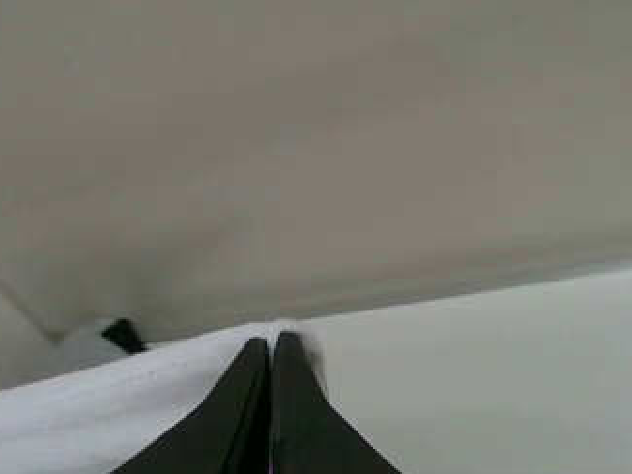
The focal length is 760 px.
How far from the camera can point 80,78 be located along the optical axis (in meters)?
0.73

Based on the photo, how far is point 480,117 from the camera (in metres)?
0.67

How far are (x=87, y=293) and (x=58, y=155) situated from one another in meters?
0.25

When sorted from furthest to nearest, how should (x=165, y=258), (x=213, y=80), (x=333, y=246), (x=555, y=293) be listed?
(x=165, y=258), (x=333, y=246), (x=555, y=293), (x=213, y=80)

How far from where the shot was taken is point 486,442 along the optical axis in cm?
66.6

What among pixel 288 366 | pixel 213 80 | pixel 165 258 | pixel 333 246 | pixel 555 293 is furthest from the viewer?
pixel 165 258

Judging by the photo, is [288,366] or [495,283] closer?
[288,366]

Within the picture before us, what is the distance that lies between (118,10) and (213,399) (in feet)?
2.02

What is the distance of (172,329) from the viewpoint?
972 millimetres

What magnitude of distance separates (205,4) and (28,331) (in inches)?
25.04

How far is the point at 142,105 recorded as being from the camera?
0.74 m

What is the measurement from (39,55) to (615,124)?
525mm

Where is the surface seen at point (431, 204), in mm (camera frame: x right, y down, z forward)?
(115, -32, 761)

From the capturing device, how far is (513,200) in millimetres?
737

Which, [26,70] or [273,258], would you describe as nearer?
[26,70]

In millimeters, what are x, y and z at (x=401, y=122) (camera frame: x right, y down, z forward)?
(77, -103, 694)

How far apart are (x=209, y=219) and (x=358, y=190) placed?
179 mm

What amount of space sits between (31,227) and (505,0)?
61.3 cm

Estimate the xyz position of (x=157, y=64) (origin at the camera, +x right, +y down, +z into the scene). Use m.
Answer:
(-0.146, -0.157, 0.697)

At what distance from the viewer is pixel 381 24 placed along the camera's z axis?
624 millimetres

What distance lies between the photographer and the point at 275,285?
2.975 ft

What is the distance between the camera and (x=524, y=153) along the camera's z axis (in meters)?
0.69

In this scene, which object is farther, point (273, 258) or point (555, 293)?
point (273, 258)
